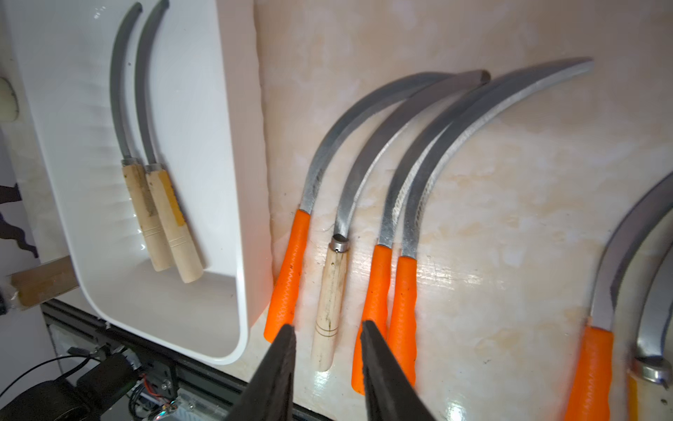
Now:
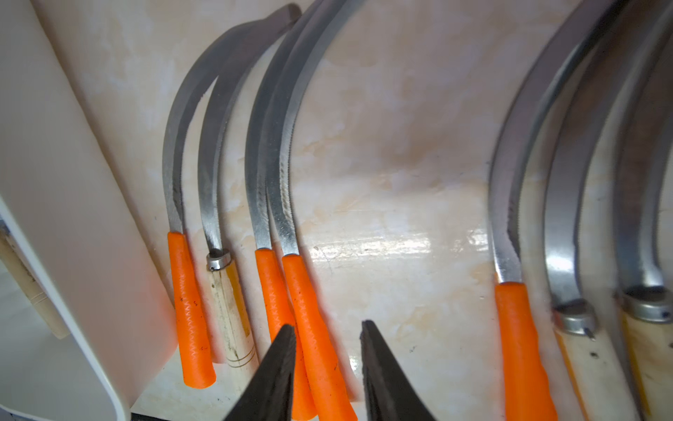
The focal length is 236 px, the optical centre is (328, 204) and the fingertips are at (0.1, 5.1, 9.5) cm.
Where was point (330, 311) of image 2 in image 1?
[420, 311]
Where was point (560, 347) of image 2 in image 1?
[628, 391]
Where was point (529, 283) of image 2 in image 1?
[615, 333]
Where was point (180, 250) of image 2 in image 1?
[302, 227]
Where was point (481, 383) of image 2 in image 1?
[539, 406]
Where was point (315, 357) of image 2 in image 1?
[398, 347]
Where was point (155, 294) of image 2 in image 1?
[264, 255]
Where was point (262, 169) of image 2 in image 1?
[408, 184]
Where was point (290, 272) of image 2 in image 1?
[403, 271]
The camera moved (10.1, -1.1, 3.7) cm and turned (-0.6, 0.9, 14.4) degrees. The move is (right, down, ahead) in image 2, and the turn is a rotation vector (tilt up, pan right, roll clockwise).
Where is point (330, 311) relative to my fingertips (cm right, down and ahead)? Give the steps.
In image 1: (420, 311)
Lens distortion: small
With the camera's turn undone = (420, 311) rotated by (0.6, -0.9, -14.4) degrees = (439, 282)
Shift in x = 439 - 330 = 109 px
Pixels from centre = 439 - 328 = 111 px
Depth = (focal length * move right - pixels from centre * move ahead) / shift = (236 * 10.1 - 111 * 3.7) / 109 = (2383.6 - 410.7) / 109 = 1972.9 / 109 = 18.1 cm
Right of the camera ≈ 0.1 cm
Down from the camera ≈ 7.7 cm
From the fingertips = (right, down, depth) - fingertips = (0.1, 7.7, 18.1) - (0.1, 5.1, 9.5) = (0.0, 2.6, 8.6) cm
Between the fingers? no
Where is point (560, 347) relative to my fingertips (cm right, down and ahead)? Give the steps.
In image 1: (628, 391)
Lens distortion: small
With the camera's turn undone = (628, 391) rotated by (0.6, -0.9, -14.4) degrees = (652, 306)
Shift in x = 652 - 560 = 92 px
Pixels from centre = 652 - 328 = 324 px
Depth = (focal length * move right - pixels from centre * move ahead) / shift = (236 * 10.1 - 324 * 3.7) / 92 = (2383.6 - 1198.8) / 92 = 1184.8 / 92 = 12.9 cm
Right of the camera ≈ 12.7 cm
Down from the camera ≈ 7.4 cm
From the fingertips = (right, down, depth) - fingertips = (12.7, 7.4, 12.9) - (0.1, 5.1, 9.5) = (12.6, 2.3, 3.4) cm
Between the fingers? no
